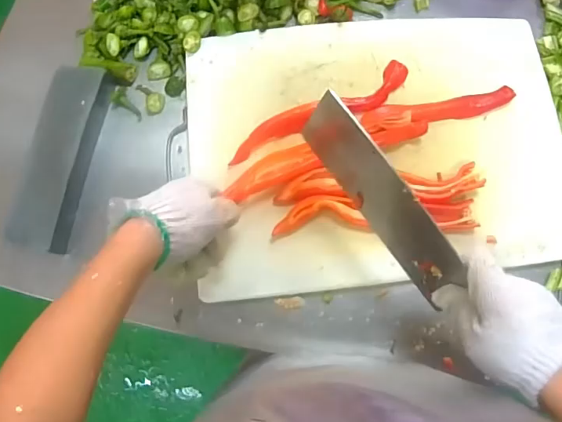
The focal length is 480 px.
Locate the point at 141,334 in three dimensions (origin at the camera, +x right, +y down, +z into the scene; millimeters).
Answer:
(-436, 379, 1418)

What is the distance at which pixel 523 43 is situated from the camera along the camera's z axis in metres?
0.529

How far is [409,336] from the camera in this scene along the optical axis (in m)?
0.483

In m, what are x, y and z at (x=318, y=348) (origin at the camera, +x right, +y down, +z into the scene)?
(0.039, 0.141, 0.483)

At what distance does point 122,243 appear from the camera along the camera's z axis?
336 millimetres

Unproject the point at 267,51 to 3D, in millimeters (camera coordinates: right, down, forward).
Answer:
(-16, -187, 544)

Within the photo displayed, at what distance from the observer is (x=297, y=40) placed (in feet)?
1.786

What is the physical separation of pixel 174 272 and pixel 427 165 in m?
0.290

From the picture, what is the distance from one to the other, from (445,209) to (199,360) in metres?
1.057

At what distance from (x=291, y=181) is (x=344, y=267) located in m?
0.103

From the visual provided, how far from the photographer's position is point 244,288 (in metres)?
0.491

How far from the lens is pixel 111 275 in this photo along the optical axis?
1.051ft

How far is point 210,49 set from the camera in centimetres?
55.1

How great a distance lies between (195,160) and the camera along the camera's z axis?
1.712ft

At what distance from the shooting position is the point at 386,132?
49.7 centimetres

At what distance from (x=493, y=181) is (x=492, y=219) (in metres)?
0.045
